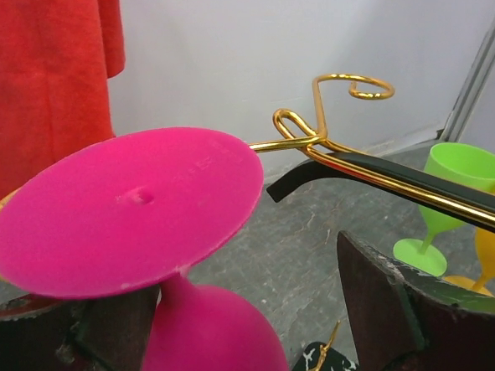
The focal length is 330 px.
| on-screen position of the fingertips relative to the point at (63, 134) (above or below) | below |
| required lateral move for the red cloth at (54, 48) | left |
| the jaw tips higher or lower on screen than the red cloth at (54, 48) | lower |
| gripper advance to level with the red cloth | 98 mm |
